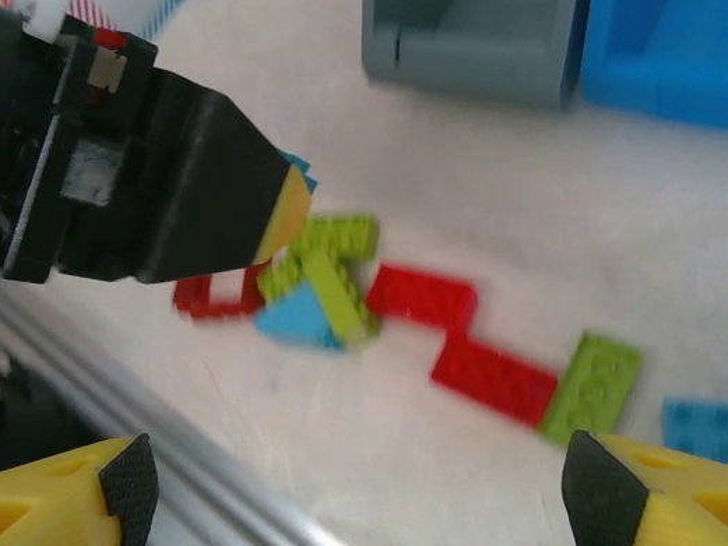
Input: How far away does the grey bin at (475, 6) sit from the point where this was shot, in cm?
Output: 45.0 centimeters.
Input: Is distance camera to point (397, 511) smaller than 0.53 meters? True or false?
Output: True.
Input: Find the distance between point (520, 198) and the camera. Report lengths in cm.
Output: 36.5 centimeters.
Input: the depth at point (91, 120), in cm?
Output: 13.6 centimeters.
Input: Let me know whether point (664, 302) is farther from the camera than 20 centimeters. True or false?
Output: True.
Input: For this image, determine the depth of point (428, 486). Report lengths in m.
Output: 0.313 meters.
